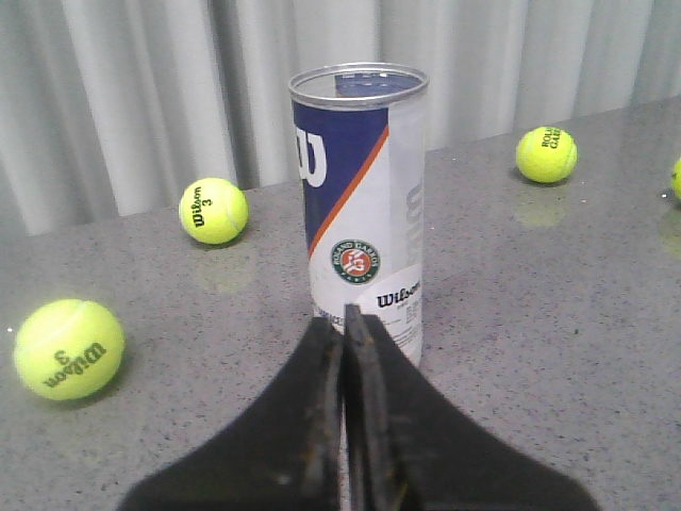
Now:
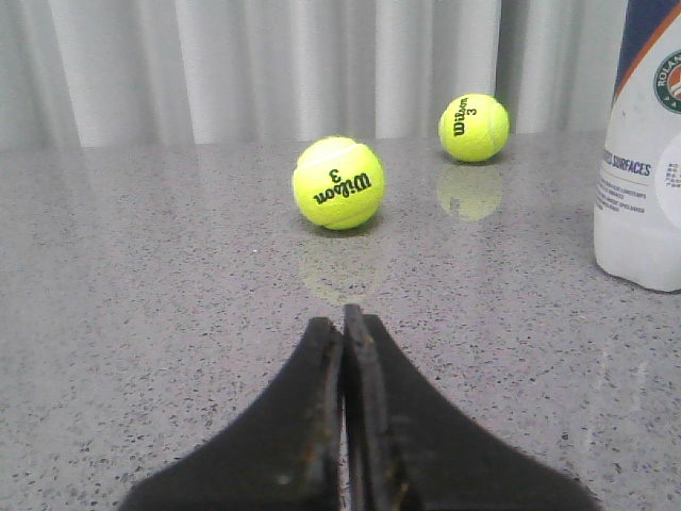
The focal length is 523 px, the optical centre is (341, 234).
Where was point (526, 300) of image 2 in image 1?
hidden
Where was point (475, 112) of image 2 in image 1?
[212, 200]
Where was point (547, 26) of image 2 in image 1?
[268, 87]
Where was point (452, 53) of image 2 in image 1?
[183, 119]
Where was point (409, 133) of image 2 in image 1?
[157, 200]
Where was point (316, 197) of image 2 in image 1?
[44, 380]
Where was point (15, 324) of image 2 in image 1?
out of view
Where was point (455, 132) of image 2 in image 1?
[197, 222]
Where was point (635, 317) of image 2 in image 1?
hidden
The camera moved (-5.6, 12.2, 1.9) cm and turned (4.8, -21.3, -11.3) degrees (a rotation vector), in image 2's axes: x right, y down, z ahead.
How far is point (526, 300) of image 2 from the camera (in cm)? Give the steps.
In image 1: hidden, so can't triangulate
Estimated depth ≈ 28.8 cm
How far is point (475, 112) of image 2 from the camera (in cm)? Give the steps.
In image 1: (212, 200)
Lens distortion: small
Corrected for the turn = (212, 200) rotated by (-4.8, 21.3, 11.3) degrees = (413, 239)
Disparity in y = 239 − 112 = 127 px
Pixels from centre = 239 − 234 = 5 px
Depth = (focal length × move down − pixels from centre × move ahead) ÷ disparity = (523 × 12.2 − 5 × 1.9) ÷ 127 = (6380.6 − 9.5) ÷ 127 = 6371.1 ÷ 127 = 50.2 cm
